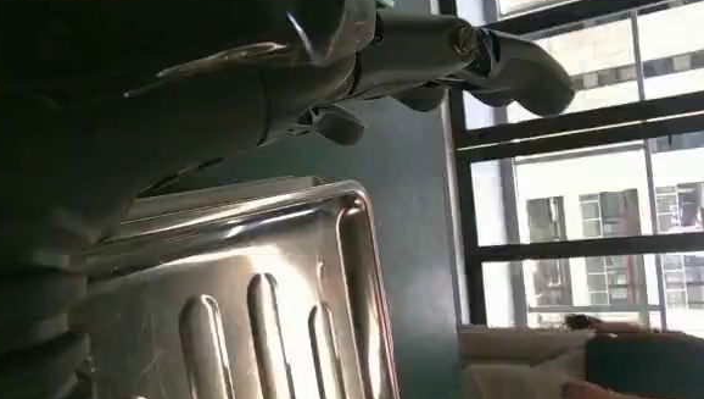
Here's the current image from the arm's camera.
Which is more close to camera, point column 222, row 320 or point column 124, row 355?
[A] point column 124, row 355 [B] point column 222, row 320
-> A
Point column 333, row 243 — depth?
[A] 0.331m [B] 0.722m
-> A
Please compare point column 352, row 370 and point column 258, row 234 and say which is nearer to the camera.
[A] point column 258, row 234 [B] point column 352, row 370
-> A
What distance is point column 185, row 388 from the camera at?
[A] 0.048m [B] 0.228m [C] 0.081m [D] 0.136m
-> B
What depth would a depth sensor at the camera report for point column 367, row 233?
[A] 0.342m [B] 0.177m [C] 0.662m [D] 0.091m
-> A
